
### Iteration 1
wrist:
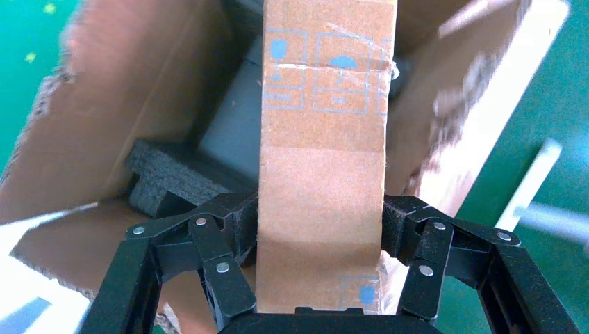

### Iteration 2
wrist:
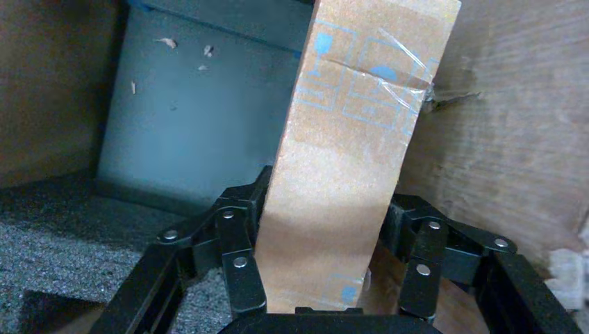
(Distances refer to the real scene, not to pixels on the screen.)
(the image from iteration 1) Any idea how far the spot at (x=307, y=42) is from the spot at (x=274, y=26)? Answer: About 14 millimeters.
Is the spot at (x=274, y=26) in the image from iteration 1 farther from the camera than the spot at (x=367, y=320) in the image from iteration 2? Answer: Yes.
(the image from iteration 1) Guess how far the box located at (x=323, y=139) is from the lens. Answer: About 121 millimeters.
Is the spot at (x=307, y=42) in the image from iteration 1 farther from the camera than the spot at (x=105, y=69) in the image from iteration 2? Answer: No.
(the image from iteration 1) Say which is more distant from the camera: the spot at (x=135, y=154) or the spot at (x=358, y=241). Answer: The spot at (x=135, y=154).
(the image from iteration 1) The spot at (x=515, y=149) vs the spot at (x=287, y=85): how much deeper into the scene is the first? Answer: About 1008 millimeters.
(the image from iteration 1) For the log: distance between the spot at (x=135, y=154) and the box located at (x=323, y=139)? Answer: About 353 millimeters.
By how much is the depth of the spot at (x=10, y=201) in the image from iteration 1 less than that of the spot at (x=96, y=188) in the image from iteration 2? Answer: 48 millimeters.
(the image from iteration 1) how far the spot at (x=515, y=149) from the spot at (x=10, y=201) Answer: About 1382 millimeters.
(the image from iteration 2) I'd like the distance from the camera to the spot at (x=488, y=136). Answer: About 134 millimeters.
